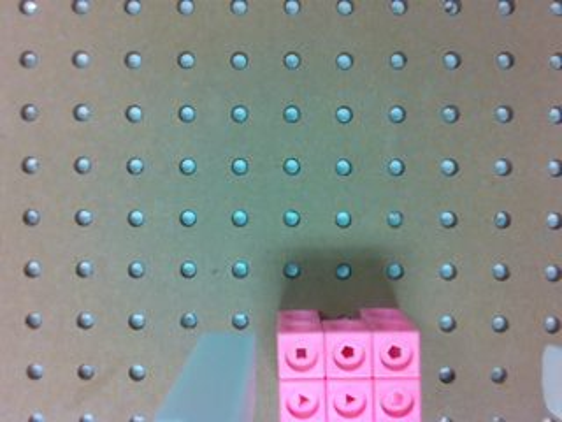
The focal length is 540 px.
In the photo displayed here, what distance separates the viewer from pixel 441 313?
0.860ft

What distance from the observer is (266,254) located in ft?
0.859

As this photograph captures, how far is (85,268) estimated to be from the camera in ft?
0.863

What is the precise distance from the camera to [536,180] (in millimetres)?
259

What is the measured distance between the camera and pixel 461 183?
259mm

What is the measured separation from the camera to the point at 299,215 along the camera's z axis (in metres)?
0.261

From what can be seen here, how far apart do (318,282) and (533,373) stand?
113 mm

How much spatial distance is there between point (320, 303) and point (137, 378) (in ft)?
0.319

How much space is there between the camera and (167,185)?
0.856 ft

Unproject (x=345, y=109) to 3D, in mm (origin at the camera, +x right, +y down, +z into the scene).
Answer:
(30, -48, 260)

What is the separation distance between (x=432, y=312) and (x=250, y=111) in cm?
13.1

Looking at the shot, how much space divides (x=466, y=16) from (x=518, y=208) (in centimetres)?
9.4

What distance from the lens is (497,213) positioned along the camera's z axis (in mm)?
260

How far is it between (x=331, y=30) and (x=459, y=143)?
8.1 cm

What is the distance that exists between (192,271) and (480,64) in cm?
17.0

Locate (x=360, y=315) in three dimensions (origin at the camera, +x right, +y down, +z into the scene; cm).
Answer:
(3.7, 5.0, 25.5)

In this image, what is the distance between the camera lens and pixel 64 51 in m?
0.259

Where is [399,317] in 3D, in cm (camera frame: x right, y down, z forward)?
(5.3, 4.8, 24.4)
